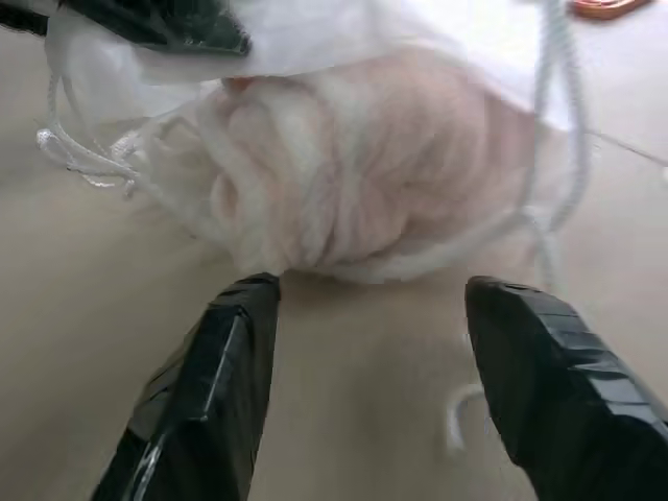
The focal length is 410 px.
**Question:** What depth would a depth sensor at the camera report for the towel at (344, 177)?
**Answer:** Roughly 11.8 centimetres.

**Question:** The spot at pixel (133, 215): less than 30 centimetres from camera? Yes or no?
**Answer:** yes

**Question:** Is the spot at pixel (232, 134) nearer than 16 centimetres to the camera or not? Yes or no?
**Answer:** yes

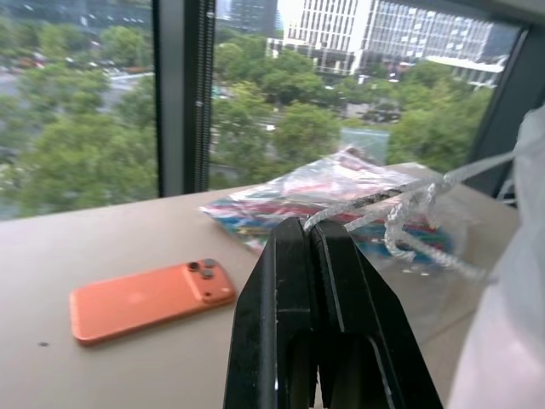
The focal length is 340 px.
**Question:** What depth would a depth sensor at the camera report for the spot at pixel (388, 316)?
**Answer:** Roughly 6.2 centimetres.

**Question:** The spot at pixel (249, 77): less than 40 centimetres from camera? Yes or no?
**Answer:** no

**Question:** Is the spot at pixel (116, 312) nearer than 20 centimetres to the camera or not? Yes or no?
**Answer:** no

